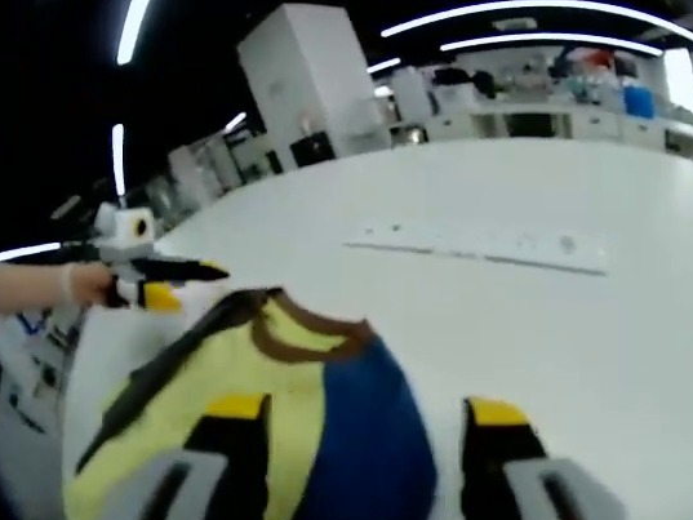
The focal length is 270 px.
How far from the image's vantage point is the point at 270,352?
208 mm

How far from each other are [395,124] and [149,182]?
5086 millimetres

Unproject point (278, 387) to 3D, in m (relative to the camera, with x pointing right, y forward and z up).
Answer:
(-0.050, 0.174, -0.091)

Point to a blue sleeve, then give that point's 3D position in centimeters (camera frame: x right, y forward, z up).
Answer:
[356,435], at (0.5, 12.7, -9.7)

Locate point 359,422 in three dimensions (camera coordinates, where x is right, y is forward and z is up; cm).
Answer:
(0.6, 13.4, -9.2)

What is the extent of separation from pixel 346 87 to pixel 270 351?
3068mm

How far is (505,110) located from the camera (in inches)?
63.67

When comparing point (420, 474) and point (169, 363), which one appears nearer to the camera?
point (420, 474)

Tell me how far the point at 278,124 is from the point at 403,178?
2.818 metres

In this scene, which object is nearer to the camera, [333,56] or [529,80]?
[333,56]

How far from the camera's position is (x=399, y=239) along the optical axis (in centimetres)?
31.5

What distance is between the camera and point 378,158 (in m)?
0.846

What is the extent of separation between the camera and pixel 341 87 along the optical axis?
8.186 feet

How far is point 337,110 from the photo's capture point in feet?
8.223

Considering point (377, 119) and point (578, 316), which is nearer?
point (578, 316)

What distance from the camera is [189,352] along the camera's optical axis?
242 millimetres

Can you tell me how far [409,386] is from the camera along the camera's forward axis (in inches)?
5.64

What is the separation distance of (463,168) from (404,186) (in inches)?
5.25
